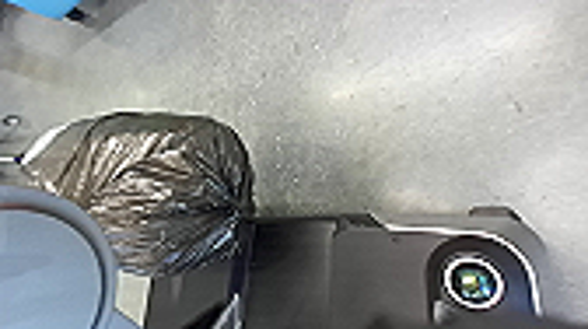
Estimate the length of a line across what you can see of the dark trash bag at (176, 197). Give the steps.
Physical span ~ 28.0 cm
Opposite edges: (95, 119), (231, 250)
Span in the image = sqrt((231 - 95)**2 + (250 - 119)**2) = 189 px
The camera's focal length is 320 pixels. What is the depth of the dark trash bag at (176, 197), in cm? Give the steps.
Distance from the camera = focal length * physical span / span in the image = 320 * 28.0 / 189 = 47.4 cm
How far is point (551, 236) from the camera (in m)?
0.516
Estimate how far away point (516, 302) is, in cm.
30.5
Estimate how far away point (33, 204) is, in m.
0.208
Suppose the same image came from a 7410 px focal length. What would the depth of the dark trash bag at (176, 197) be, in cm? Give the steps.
Distance from the camera = focal length * physical span / span in the image = 7410 * 28.0 / 189 = 1097.8 cm
